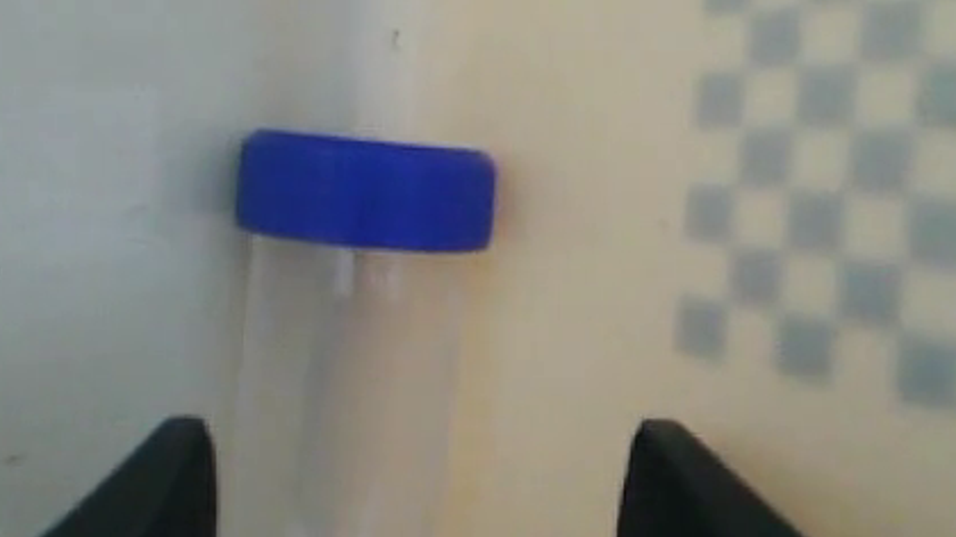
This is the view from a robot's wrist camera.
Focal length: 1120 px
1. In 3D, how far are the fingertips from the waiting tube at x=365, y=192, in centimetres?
Estimated at 3.5 centimetres.
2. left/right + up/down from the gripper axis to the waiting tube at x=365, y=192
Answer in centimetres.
The gripper should go 0.7 centimetres left and 2.8 centimetres up.
